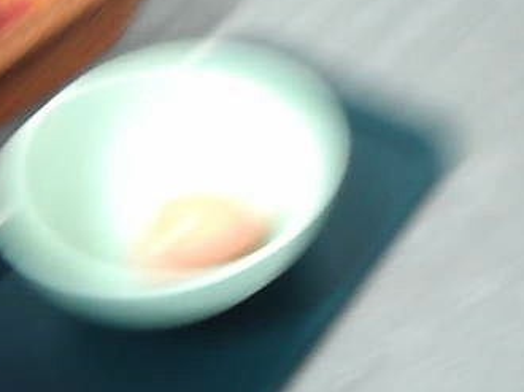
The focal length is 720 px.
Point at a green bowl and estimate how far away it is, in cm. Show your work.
Location: (169, 121)
Edge pixels: (74, 81), (272, 278)
Apparent size = √((272 − 74)² + (278 − 81)²) = 279 px
Actual size ≈ 12.6 cm
Depth = focal length × actual size / apparent size = 720 × 12.6 / 279 = 32.5 cm
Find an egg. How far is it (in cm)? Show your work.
Location: (200, 232)
Edge pixels: (135, 242), (265, 220)
Apparent size = √((265 − 135)² + (242 − 220)²) = 132 px
Actual size ≈ 6.2 cm
Depth = focal length × actual size / apparent size = 720 × 6.2 / 132 = 33.8 cm
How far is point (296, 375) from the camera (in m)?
0.31
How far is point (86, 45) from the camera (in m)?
0.42
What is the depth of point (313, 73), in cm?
43.1
